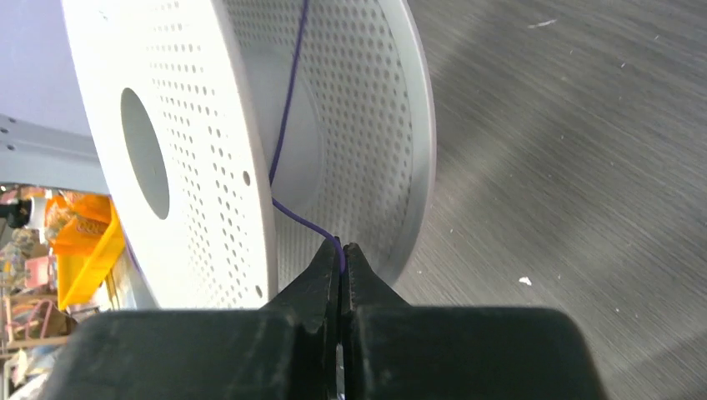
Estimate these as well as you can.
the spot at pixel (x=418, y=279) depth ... 0.386 metres.
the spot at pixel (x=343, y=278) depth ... 0.104 metres.
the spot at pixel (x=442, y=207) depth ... 0.379 metres.
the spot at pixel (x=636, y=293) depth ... 0.271 metres.
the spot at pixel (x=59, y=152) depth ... 0.367 metres.
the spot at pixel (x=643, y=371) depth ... 0.263 metres.
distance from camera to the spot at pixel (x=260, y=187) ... 0.091 metres.
